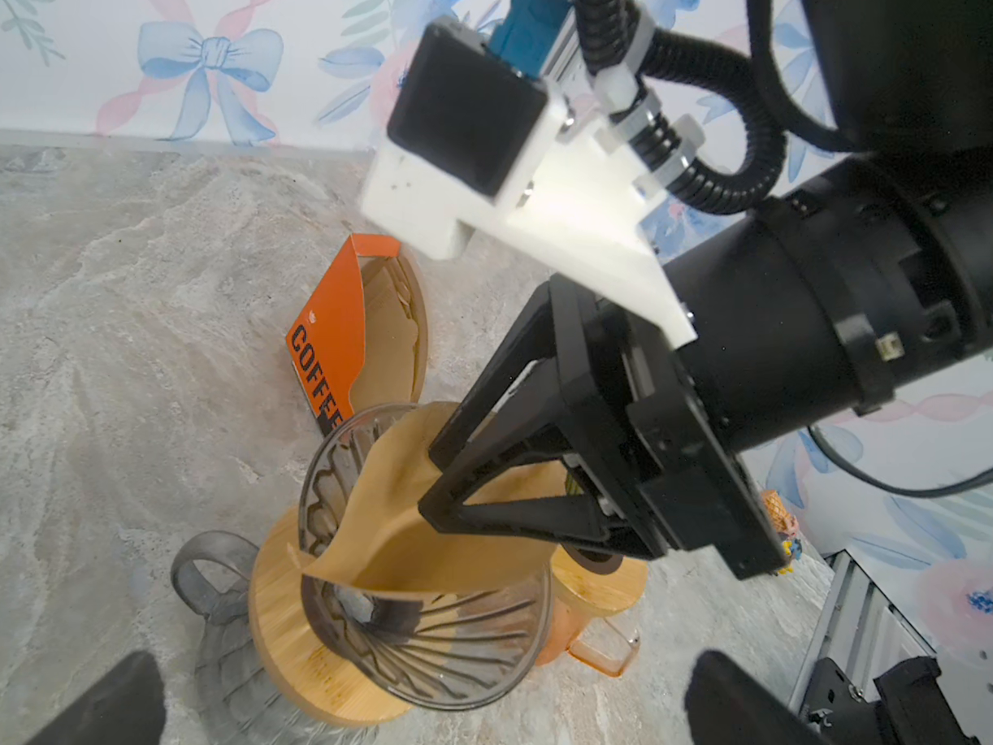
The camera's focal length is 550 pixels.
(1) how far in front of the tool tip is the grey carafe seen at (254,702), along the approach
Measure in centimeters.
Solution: Around 10.1 cm
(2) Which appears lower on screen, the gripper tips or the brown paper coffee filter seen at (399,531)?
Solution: The gripper tips
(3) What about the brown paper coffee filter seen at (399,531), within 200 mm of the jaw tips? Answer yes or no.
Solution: Yes
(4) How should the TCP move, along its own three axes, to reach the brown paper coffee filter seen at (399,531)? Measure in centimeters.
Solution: Left: 1.0 cm, down: 5.4 cm and forward: 9.3 cm
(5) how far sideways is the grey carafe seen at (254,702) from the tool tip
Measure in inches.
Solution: Left: 3.2 in
